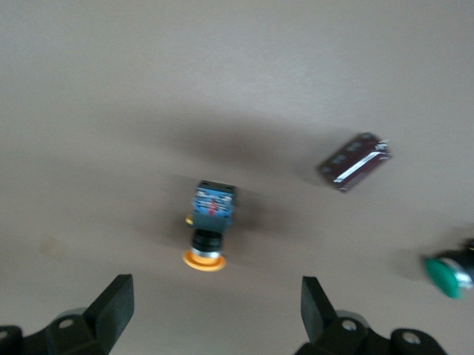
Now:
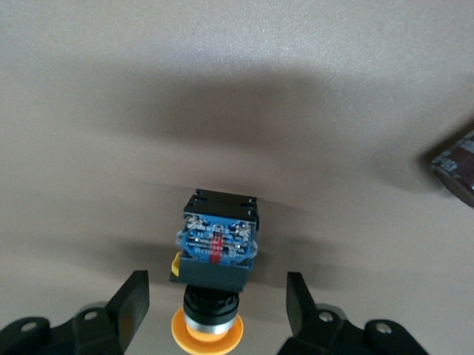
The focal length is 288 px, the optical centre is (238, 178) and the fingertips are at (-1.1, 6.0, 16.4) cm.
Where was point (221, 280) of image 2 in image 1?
[214, 225]
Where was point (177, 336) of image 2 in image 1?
[187, 260]
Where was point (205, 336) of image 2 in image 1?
[203, 260]
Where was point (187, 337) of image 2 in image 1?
[193, 261]
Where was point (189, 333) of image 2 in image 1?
[194, 259]
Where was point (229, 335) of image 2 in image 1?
[217, 261]
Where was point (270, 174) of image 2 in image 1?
[242, 173]
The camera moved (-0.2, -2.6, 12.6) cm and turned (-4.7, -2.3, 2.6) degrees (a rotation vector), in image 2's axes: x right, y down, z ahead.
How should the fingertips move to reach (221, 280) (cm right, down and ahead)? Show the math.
In image 1: (214, 225)
Lens distortion: small
Without the rotation = (214, 225) rotated by (4.7, 2.3, -2.6) degrees = (227, 202)
Parallax in y = 202 - 280 = -78 px
Pixels from centre = 202 - 178 = 24 px
Depth = (focal length * move down - pixels from centre * move ahead) / parallax = (288 * (-2.6) - 24 * 12.6) / (-78) = (-748.8 - 302.4) / (-78) = -1051.2 / (-78) = 13.5 cm
Right of the camera = (x - centre x) * depth / focal length = (221 - 238) * 13.5 / 288 = -0.8 cm
Down from the camera = (y - centre y) * depth / focal length = (280 - 178) * 13.5 / 288 = 4.8 cm
Offset = (right, down, depth) - fingertips = (-0.8, 4.8, 13.5) - (-1.1, 6.0, 16.4) = (0.3, -1.2, -2.9) cm
Between the fingers? maybe
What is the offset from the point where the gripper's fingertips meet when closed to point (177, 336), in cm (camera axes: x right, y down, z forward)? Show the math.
In image 1: (187, 260)
Lens distortion: small
Without the rotation = (187, 260) rotated by (4.7, 2.3, -2.6) degrees = (203, 236)
Parallax in y = 236 - 336 = -100 px
Pixels from centre = 236 - 178 = 58 px
Depth = (focal length * move down - pixels from centre * move ahead) / parallax = (288 * (-2.6) - 58 * 12.6) / (-100) = (-748.8 - 730.8) / (-100) = -1479.6 / (-100) = 14.8 cm
Right of the camera = (x - centre x) * depth / focal length = (177 - 238) * 14.8 / 288 = -3.1 cm
Down from the camera = (y - centre y) * depth / focal length = (336 - 178) * 14.8 / 288 = 8.1 cm
Offset = (right, down, depth) - fingertips = (-3.1, 8.1, 14.8) - (-1.1, 6.0, 16.4) = (-2.0, 2.1, -1.6) cm
Between the fingers? no
